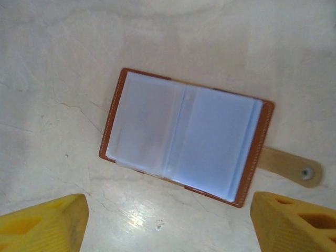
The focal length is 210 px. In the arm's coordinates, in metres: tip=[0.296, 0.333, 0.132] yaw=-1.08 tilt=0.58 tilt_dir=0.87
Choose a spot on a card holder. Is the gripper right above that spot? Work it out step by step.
Card holder: pixel (183, 136)
Where the gripper would land: (194, 171)
Offset right in the picture ≈ -0.009 m
Offset up in the picture ≈ 0.033 m
Picture right, in the arm's axes = (cos(yaw), sin(yaw)) = (cos(-1.08), sin(-1.08)) = (0.471, -0.882)
Picture up, in the arm's axes = (-sin(yaw), cos(yaw)) = (0.882, 0.471)
Move = offset right * picture right + offset up * picture up = -0.009 * (0.471, -0.882) + 0.033 * (0.882, 0.471) = (0.025, 0.023) m
New position = tip + move = (0.296, 0.333) + (0.025, 0.023) = (0.321, 0.356) m
Distance to move = sqrt(0.025^2 + 0.023^2) = 0.034 m
Lined up (within 0.02 m)? 0.034 >= 0.02, so no
